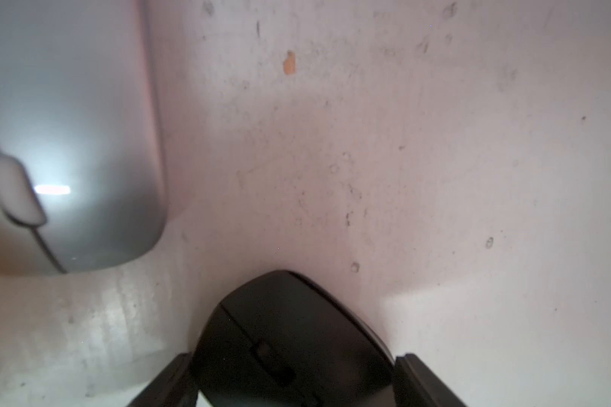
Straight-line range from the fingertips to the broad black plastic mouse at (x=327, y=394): 0.011 m.
